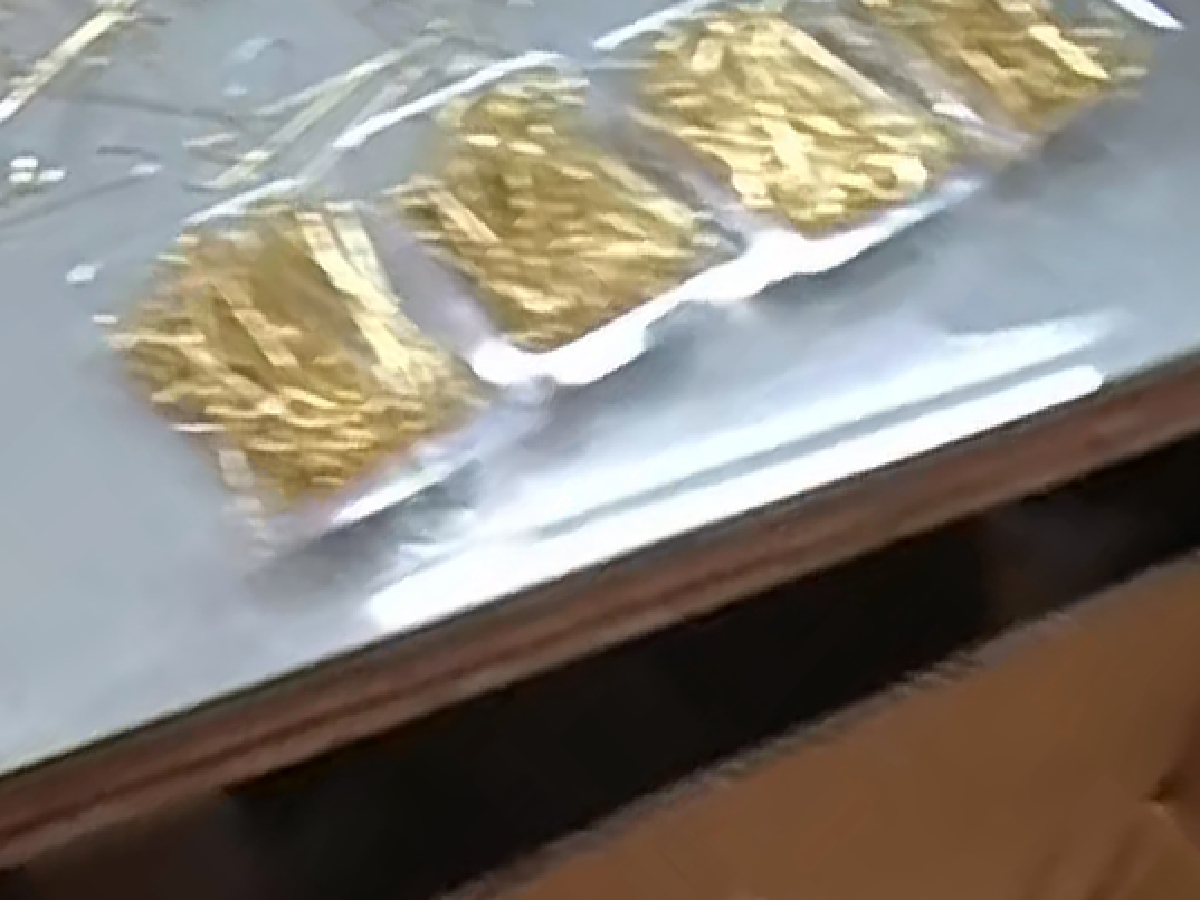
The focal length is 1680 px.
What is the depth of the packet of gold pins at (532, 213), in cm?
36.7
